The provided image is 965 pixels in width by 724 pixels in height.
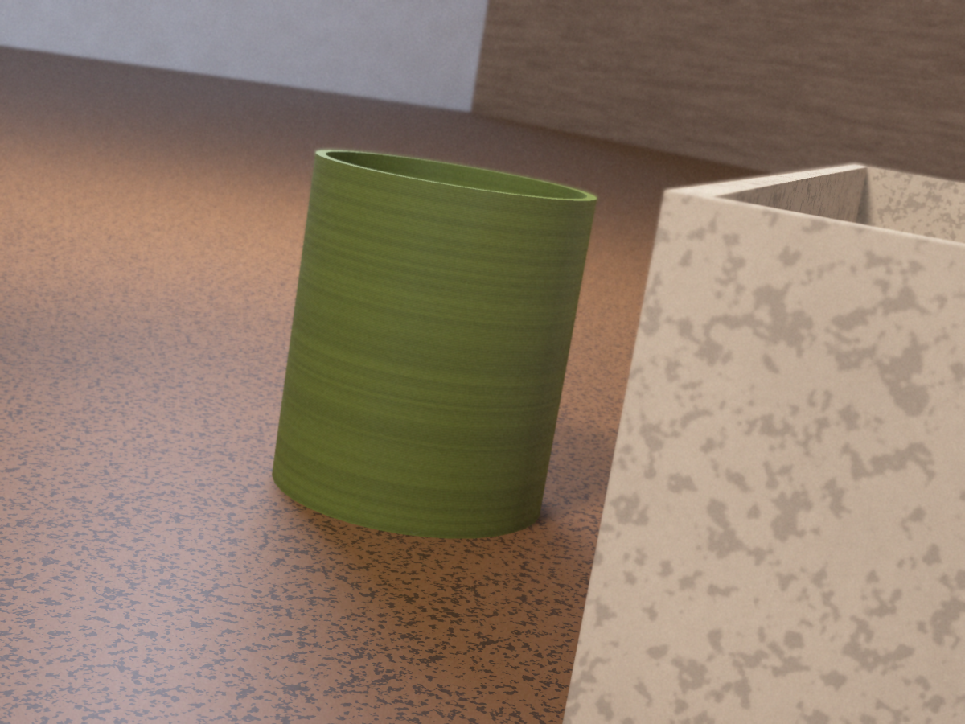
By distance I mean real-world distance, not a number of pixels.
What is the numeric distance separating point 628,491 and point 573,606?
6.95 inches

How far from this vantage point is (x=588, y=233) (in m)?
0.395

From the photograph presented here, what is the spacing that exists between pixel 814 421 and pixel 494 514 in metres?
0.227

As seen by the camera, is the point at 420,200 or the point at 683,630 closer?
the point at 683,630

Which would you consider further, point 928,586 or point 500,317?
point 500,317

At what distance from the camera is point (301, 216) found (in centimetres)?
104.4

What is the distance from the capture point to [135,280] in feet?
2.244

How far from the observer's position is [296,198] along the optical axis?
1.163 meters

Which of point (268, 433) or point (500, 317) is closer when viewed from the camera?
point (500, 317)

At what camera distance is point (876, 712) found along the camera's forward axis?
173 mm

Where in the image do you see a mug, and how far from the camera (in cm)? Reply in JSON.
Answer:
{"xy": [429, 344], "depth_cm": 37.0}

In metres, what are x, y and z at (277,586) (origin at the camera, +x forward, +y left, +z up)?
(0.331, 0.051, -0.056)

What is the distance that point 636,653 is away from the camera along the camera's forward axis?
0.182 metres

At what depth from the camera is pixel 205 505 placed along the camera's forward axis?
0.378 meters

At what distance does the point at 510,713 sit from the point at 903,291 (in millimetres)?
154

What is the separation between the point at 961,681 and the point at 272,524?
0.236m

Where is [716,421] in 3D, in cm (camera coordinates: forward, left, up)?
(17.4, -3.0, -0.8)

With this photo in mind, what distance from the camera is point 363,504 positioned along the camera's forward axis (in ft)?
1.252
